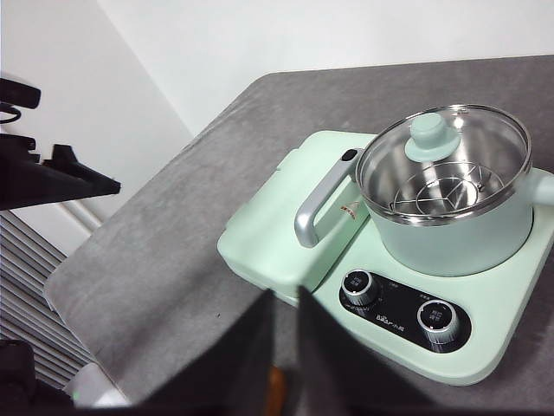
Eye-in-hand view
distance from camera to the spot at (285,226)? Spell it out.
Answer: Four hundred eighty-seven millimetres.
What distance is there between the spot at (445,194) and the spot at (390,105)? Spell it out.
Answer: Four hundred eight millimetres.
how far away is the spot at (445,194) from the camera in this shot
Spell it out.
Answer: Three hundred seventy-one millimetres.
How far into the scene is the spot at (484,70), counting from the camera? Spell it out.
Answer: Six hundred eighty-four millimetres.
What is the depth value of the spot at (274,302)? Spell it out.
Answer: Five hundred twenty-five millimetres.
